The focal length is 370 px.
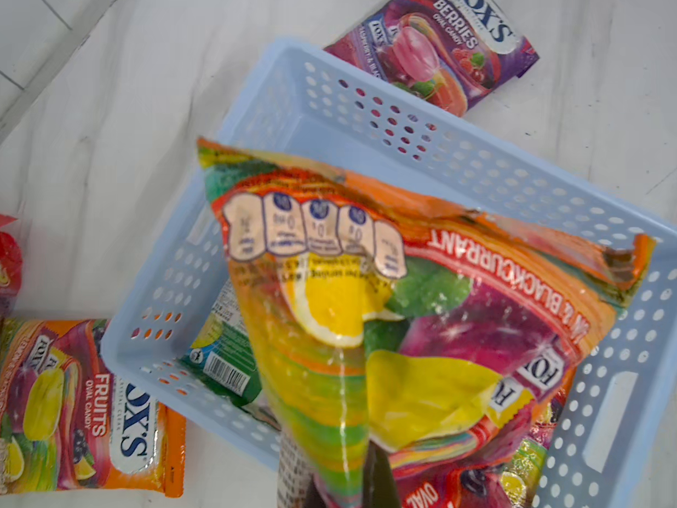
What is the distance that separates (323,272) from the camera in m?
0.064

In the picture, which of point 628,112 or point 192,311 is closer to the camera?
point 192,311

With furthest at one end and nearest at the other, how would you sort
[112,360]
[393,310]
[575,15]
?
[575,15]
[112,360]
[393,310]

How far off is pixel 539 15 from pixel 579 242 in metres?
0.368

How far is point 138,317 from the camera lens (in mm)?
244

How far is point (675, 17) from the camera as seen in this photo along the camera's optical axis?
0.381 m

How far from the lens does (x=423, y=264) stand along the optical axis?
79 millimetres

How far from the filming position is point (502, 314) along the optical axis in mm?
85

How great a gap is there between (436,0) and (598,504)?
38.8 centimetres

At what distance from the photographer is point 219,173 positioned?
6.9cm

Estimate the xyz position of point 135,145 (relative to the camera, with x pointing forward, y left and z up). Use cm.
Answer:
(34.2, 19.1, 9.5)

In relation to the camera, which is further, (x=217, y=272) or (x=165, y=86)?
(x=165, y=86)

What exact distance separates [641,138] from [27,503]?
24.38 inches

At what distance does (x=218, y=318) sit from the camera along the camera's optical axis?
0.925 feet

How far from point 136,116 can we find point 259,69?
15.5 cm

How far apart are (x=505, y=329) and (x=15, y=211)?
41.9cm

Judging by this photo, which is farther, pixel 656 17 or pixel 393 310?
pixel 656 17

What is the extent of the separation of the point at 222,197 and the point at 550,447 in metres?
0.322

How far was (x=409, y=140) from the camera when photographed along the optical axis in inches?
11.87

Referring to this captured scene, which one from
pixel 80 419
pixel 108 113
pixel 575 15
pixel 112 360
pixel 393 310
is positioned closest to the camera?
pixel 393 310

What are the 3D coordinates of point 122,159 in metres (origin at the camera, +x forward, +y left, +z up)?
(0.340, 0.202, 0.082)

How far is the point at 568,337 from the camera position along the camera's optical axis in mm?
92

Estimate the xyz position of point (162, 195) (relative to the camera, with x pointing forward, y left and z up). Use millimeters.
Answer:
(335, 163, 50)
